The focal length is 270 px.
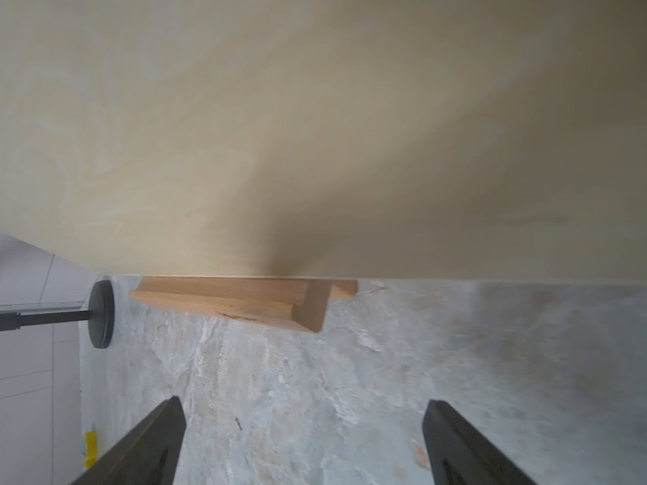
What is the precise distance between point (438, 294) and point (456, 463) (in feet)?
0.216

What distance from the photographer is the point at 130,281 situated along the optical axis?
0.405 m

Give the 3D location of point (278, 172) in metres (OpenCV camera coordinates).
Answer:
(-0.010, -0.014, 0.060)

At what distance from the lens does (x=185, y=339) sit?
280 mm

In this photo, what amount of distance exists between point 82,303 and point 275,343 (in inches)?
26.84

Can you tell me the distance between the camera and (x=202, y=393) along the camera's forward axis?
0.251m

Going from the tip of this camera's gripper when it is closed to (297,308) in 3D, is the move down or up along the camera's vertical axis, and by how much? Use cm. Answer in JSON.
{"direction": "up", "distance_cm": 3.1}

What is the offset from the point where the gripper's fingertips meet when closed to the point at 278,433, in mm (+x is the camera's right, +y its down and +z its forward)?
(-25, 71, 92)

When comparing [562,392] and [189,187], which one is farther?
[562,392]

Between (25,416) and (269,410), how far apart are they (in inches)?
30.81

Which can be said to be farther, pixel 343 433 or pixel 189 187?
pixel 343 433

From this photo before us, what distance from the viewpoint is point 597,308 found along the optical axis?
0.099 metres

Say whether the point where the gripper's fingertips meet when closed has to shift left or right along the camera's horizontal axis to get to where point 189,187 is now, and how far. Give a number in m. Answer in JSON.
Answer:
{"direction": "left", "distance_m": 0.029}

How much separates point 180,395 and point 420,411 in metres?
0.263

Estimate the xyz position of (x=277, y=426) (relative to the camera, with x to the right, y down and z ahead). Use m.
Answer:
(-0.033, 0.122, 0.186)

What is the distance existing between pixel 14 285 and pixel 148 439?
67.7 centimetres

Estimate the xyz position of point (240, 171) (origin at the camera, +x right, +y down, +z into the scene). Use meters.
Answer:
(-0.019, -0.015, 0.062)

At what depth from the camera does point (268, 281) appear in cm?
12.1

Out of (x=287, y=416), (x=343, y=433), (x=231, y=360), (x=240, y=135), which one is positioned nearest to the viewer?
(x=240, y=135)

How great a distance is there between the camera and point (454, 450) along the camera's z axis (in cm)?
7.7

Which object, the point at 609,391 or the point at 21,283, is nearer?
the point at 609,391

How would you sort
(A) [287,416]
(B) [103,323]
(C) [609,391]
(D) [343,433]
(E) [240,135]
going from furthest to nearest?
1. (B) [103,323]
2. (A) [287,416]
3. (D) [343,433]
4. (C) [609,391]
5. (E) [240,135]

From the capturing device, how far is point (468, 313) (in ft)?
0.400

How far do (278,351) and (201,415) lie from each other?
134 millimetres

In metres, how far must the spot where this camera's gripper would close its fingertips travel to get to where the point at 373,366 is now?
0.064

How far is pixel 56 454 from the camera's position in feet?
1.839

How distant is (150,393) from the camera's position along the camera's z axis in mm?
331
